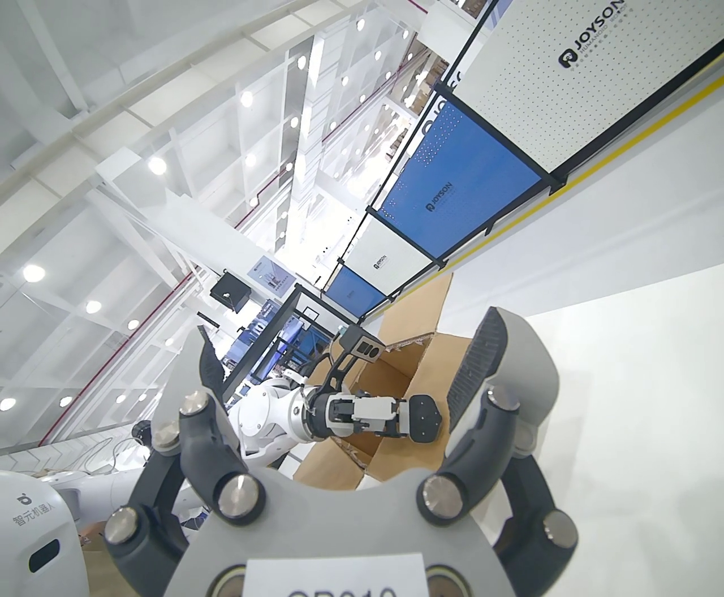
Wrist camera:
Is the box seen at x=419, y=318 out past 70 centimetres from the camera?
no
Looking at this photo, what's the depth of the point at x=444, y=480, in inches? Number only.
2.2
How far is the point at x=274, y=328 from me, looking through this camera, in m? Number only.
1.189
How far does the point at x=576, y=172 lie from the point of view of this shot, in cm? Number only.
198.0
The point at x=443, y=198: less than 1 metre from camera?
no
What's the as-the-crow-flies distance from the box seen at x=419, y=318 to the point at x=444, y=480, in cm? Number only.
47.2
